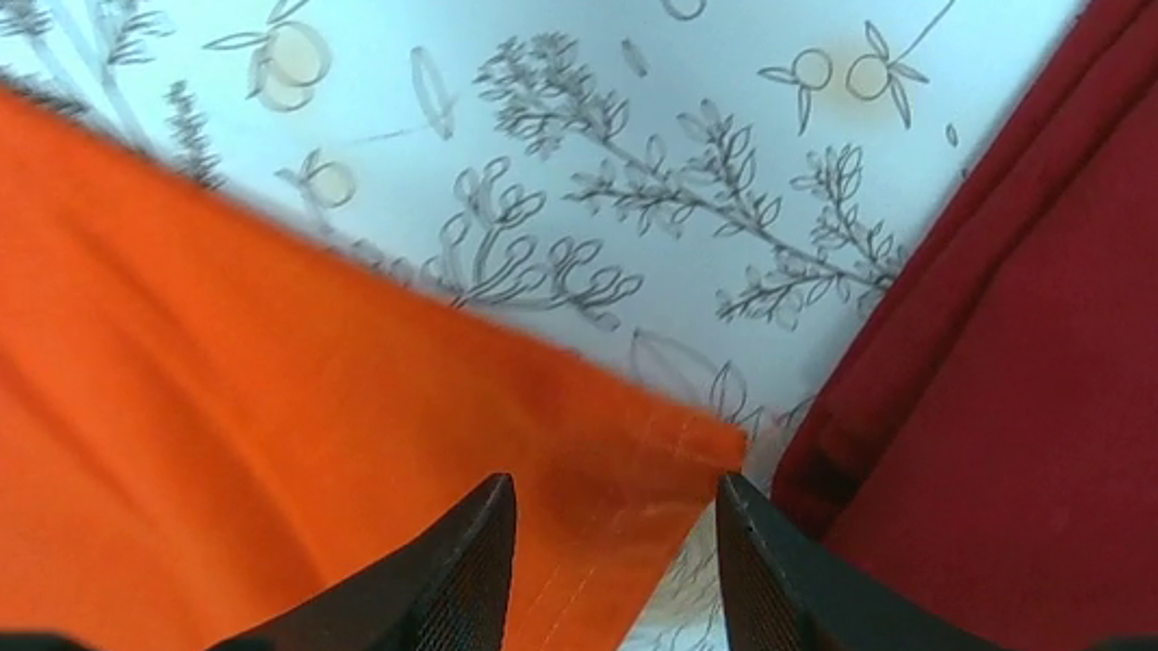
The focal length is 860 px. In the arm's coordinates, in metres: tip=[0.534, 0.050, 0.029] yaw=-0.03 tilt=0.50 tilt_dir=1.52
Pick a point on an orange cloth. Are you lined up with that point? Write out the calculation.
Orange cloth: pixel (194, 415)
Where the gripper would land: (613, 465)
Error right in the image ~ -0.076 m
Error up in the image ~ 0.010 m
Image right, in the arm's axes = (cos(yaw), sin(yaw)) = (cos(-0.03), sin(-0.03)) = (1.000, -0.030)
Image up, in the arm's axes = (-sin(yaw), cos(yaw)) = (0.030, 1.000)
Move = error right * image right + error up * image up = -0.076 * (1.000, -0.030) + 0.010 * (0.030, 1.000) = (-0.076, 0.012) m
Goal = tip + move = (0.534, 0.050) + (-0.076, 0.012) = (0.458, 0.062) m
Distance to move = sqrt((-0.076)**2 + 0.012**2) = 0.077 m
Lined up (within 0.02 m)? 0.077 >= 0.02, so no
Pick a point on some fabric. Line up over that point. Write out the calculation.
Fabric: pixel (1057, 441)
Where the gripper would land: (613, 465)
Error right in the image ~ 0.071 m
Error up in the image ~ 0.014 m
Image right, in the arm's axes = (cos(yaw), sin(yaw)) = (cos(-0.03), sin(-0.03)) = (1.000, -0.030)
Image up, in the arm's axes = (-sin(yaw), cos(yaw)) = (0.030, 1.000)
Move = error right * image right + error up * image up = 0.071 * (1.000, -0.030) + 0.014 * (0.030, 1.000) = (0.071, 0.012) m
Goal = tip + move = (0.534, 0.050) + (0.071, 0.012) = (0.605, 0.062) m
Distance to move = sqrt(0.071**2 + 0.012**2) = 0.072 m
Lined up before moving (within 0.02 m)? 0.072 >= 0.02, so no
